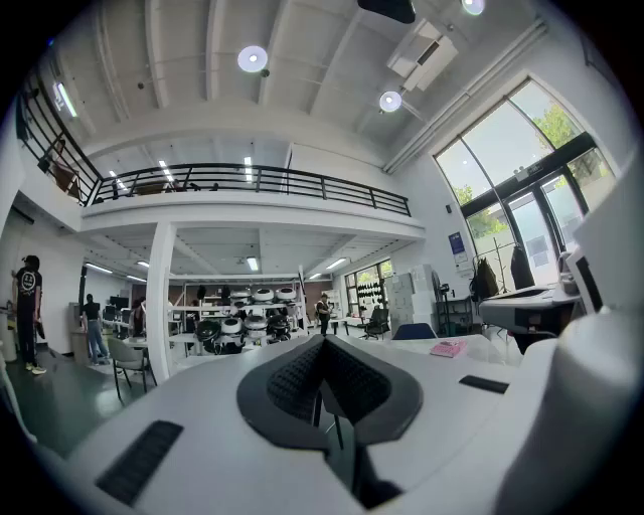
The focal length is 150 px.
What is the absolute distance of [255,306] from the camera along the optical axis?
1972 mm

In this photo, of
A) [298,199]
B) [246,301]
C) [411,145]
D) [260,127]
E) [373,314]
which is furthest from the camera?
[373,314]

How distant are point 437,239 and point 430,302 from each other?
5.258 feet

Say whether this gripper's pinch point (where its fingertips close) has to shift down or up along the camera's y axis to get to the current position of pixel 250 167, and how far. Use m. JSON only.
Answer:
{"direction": "up", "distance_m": 1.882}

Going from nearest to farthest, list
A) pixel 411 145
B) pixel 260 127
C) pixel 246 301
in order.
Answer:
pixel 246 301, pixel 260 127, pixel 411 145

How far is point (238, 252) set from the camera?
398.9cm

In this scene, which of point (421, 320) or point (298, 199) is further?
point (421, 320)

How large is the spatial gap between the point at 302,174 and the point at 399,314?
441.1 centimetres

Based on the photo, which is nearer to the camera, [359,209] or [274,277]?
[274,277]

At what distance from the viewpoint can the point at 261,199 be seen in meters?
2.212

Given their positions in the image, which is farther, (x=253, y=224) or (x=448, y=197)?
(x=448, y=197)

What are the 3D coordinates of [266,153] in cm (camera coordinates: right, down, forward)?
(-205.6, -395.5, 479.7)

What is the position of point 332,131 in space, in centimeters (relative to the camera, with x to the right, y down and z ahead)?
(32.5, -375.7, 365.9)

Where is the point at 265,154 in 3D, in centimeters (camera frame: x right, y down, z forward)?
(-210.4, -393.8, 482.9)

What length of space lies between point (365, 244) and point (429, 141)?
369.0 cm

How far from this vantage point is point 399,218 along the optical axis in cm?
334.1

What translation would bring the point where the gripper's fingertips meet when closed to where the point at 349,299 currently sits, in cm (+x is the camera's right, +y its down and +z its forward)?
(130.8, 181.5, 678.7)

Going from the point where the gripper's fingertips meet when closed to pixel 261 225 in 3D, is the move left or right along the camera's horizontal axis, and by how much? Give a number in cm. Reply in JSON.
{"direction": "left", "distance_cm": 97.8}

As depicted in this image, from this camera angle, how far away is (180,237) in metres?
2.704

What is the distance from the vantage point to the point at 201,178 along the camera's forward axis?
7.508ft

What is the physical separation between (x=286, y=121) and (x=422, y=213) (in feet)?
14.669

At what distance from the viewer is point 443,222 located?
10.437 ft

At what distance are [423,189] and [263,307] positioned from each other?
4.855 meters

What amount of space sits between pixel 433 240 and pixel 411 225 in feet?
2.426

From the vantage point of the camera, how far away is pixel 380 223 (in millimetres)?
3140

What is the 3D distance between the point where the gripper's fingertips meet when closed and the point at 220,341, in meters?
2.290

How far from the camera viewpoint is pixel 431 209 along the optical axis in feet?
11.381
